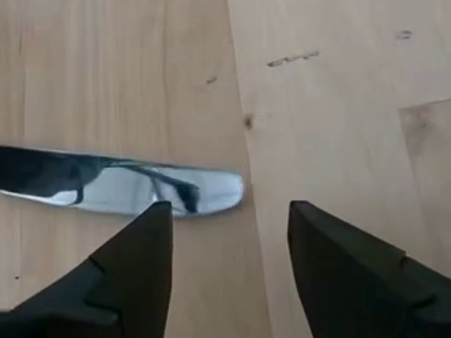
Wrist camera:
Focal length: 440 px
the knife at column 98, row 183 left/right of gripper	left
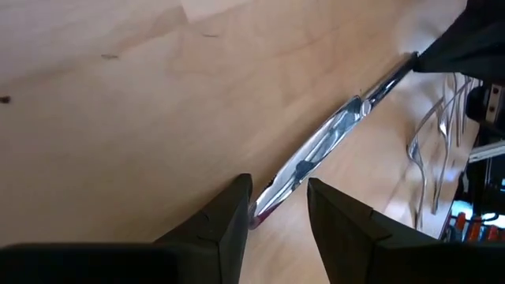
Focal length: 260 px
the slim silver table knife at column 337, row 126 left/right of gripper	right
